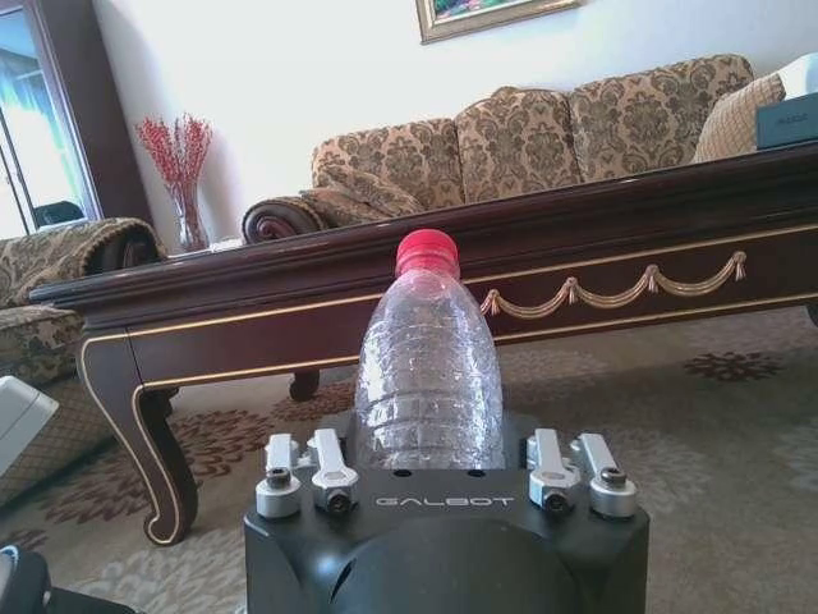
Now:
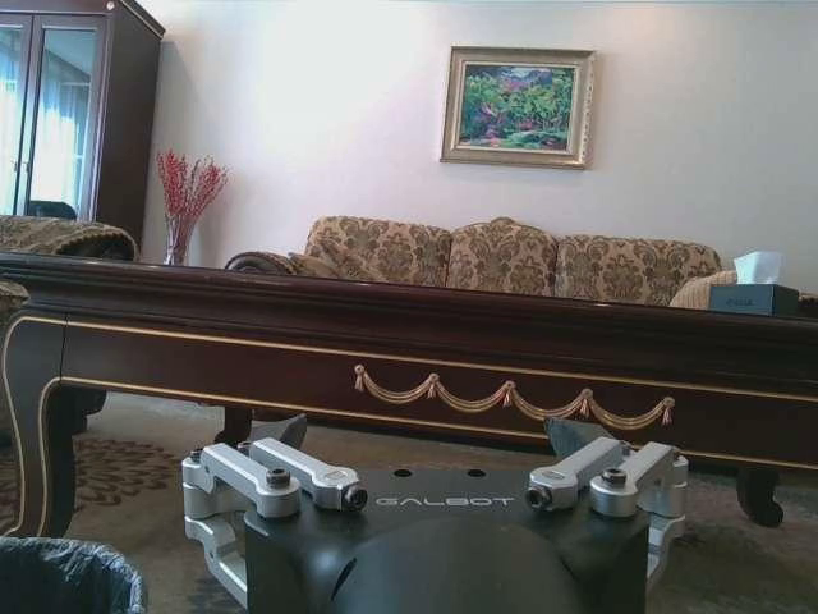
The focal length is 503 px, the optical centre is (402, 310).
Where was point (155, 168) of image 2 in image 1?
[138, 140]
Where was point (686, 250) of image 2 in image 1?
[710, 65]
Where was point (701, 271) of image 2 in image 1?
[730, 85]
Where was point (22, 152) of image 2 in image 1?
[7, 164]
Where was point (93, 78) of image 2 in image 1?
[41, 61]
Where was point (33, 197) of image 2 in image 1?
[36, 204]
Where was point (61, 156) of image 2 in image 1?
[45, 156]
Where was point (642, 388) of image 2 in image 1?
[707, 249]
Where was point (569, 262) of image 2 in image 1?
[584, 117]
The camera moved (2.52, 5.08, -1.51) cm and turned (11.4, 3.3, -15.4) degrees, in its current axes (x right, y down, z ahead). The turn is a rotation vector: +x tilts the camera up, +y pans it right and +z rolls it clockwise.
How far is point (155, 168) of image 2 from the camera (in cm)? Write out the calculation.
Same point in image 1: (138, 140)
Lens distortion: small
With the camera's turn undone = (138, 140) rotated by (-11.4, -3.3, 15.4) degrees = (158, 177)
Parallax in y = 177 - 168 = 9 px, too small to triangulate
Depth by eye ≈ 306.0 cm
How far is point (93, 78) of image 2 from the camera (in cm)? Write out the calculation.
Same point in image 1: (41, 61)
Lens distortion: small
With the camera's turn undone = (41, 61) rotated by (-11.4, -3.3, 15.4) degrees = (95, 85)
Parallax in y = 85 - 78 = 7 px, too small to triangulate
Depth by eye ≈ 267.0 cm
